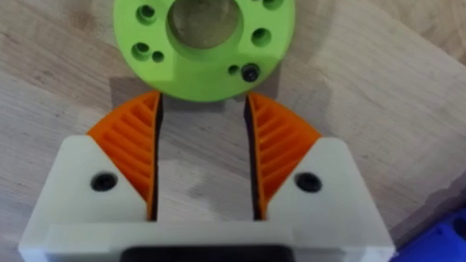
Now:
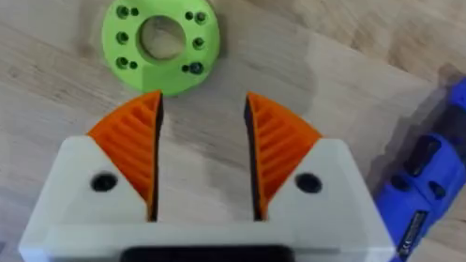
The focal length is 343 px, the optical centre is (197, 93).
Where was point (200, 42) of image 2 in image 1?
[263, 35]
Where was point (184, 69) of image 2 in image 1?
[231, 70]
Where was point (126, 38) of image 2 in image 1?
[151, 13]
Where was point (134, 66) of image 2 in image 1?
[159, 57]
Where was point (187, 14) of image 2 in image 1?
out of view
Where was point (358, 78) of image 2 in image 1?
[452, 100]
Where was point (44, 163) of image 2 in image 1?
[17, 160]
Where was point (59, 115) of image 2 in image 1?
[40, 103]
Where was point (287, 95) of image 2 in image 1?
[355, 111]
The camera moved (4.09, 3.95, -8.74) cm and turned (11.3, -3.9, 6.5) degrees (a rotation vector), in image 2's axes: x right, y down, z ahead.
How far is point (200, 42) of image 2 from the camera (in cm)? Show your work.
In image 1: (263, 35)
Lens distortion: small
Without the rotation = (263, 35) rotated by (-11.3, 3.9, -6.5) degrees = (283, 94)
Parallax in x = 283 - 200 = 83 px
Pixels from centre = 283 - 197 = 86 px
Depth = (focal length × move right - pixels from centre × move ahead) / parallax = (343 × 4.09 - 86 × (-8.74)) / 83 = (1402.87 - (-751.64)) / 83 = 2154.51 / 83 = 26.0 cm
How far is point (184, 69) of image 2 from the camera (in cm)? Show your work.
In image 1: (231, 70)
Lens distortion: small
Without the rotation = (231, 70) rotated by (-11.3, 3.9, -6.5) degrees = (256, 133)
Parallax in x = 256 - 184 = 72 px
Pixels from centre = 256 - 197 = 59 px
Depth = (focal length × move right - pixels from centre × move ahead) / parallax = (343 × 4.09 - 59 × (-8.74)) / 72 = (1402.87 - (-515.66)) / 72 = 1918.53 / 72 = 26.6 cm
